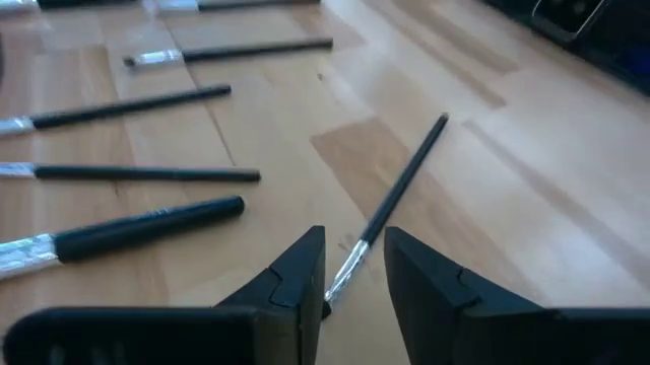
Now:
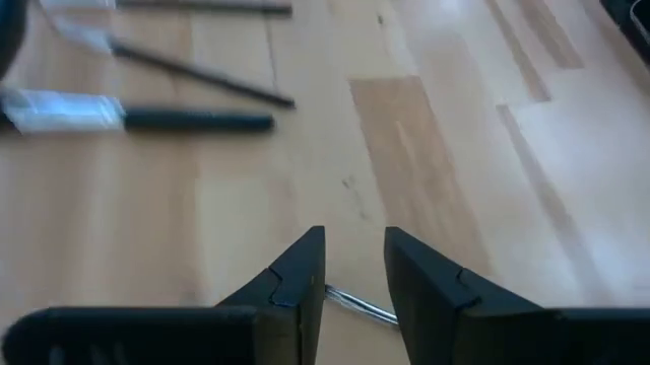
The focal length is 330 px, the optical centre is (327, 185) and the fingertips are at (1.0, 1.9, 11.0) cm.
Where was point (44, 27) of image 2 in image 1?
out of view
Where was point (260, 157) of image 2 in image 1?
[235, 244]
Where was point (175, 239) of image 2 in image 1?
out of view
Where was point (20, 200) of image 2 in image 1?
out of view
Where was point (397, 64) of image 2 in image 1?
[351, 111]
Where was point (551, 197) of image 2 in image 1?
[553, 189]
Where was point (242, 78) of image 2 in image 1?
[195, 166]
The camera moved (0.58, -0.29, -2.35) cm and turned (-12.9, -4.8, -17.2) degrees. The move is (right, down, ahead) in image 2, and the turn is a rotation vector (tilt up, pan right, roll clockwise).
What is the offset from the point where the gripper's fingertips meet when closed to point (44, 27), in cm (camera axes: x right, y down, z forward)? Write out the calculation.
Match in image 1: out of view, so can't triangulate
Depth ≈ 18.1 cm
Right of the camera ≈ -15.7 cm
Down from the camera ≈ -8.8 cm
From the fingertips = (right, down, depth) - fingertips = (-15.7, -8.8, 18.1) - (1.0, 1.9, 11.0) = (-16.7, -10.7, 7.1) cm
Between the fingers? no
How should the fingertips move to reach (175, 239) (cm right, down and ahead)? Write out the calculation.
Match in image 1: out of view, so can't triangulate
Depth ≈ 14.6 cm
Right of the camera = (x - centre x) * depth / focal length = (175 - 327) * 14.6 / 330 = -6.7 cm
Down from the camera = (y - centre y) * depth / focal length = (239 - 185) * 14.6 / 330 = 2.4 cm
From the fingertips = (right, down, depth) - fingertips = (-6.7, 2.4, 14.6) - (1.0, 1.9, 11.0) = (-7.7, 0.5, 3.6) cm
Between the fingers? no
